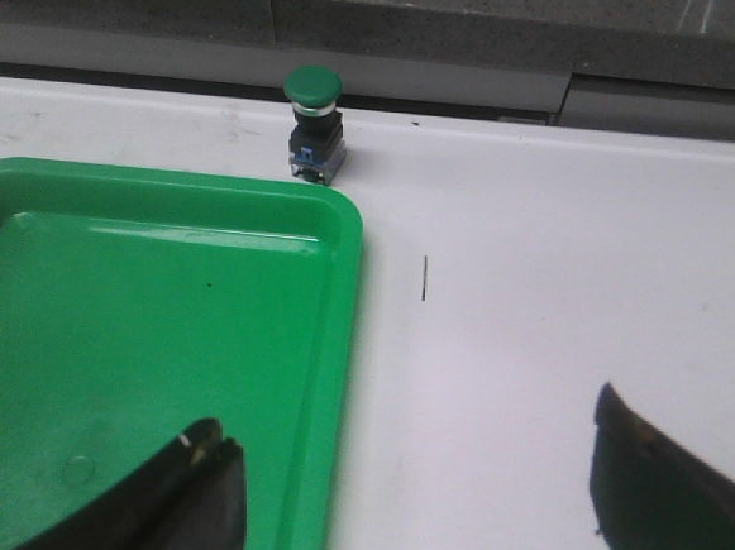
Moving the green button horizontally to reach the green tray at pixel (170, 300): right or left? left
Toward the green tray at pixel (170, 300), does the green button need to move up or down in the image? down
